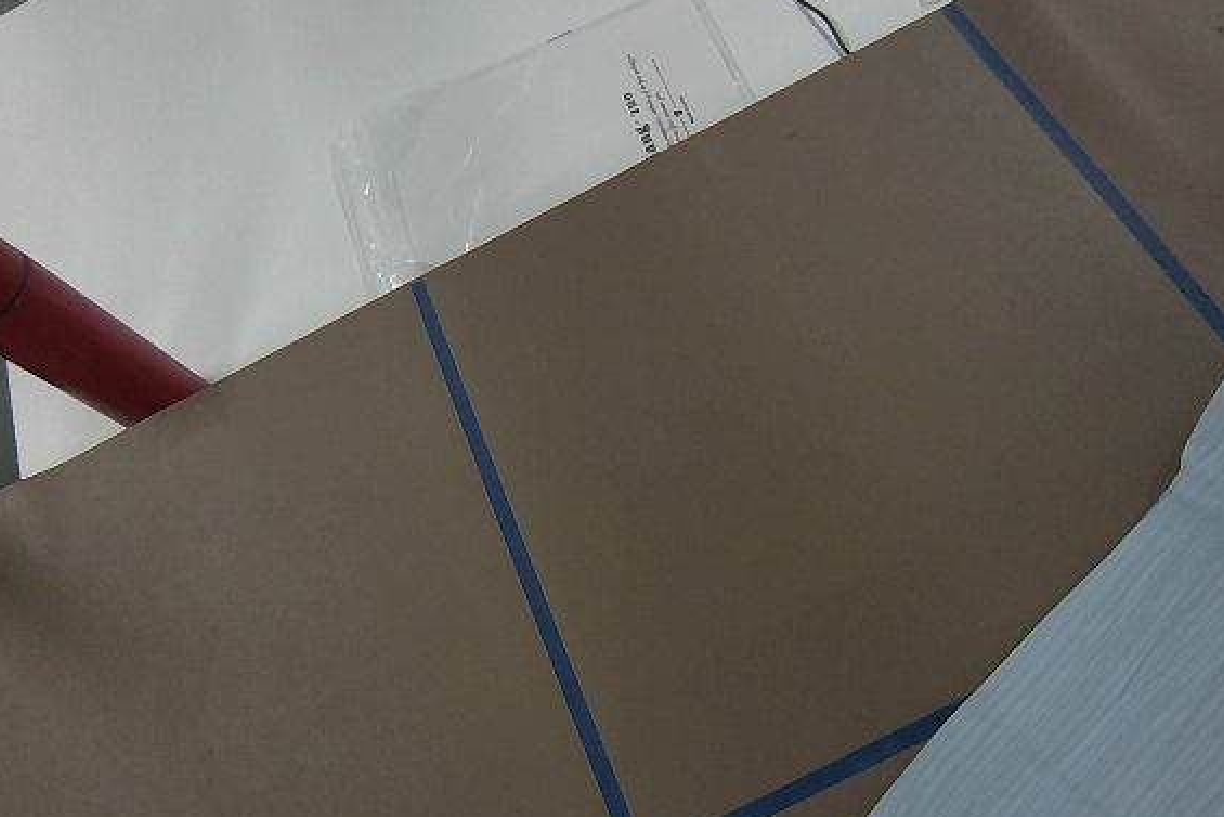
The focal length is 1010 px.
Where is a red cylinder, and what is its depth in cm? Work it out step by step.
Pixel: (20, 310)
Edges: (38, 374), (87, 300)
Size in the image = √((87 − 38)² + (374 − 300)²) = 89 px
Physical size ≈ 5.5 cm
Depth = focal length × physical size / size in the image = 1010 × 5.5 / 89 = 62.4 cm
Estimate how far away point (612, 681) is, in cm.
54.4
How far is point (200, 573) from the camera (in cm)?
63.0
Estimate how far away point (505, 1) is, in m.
0.92
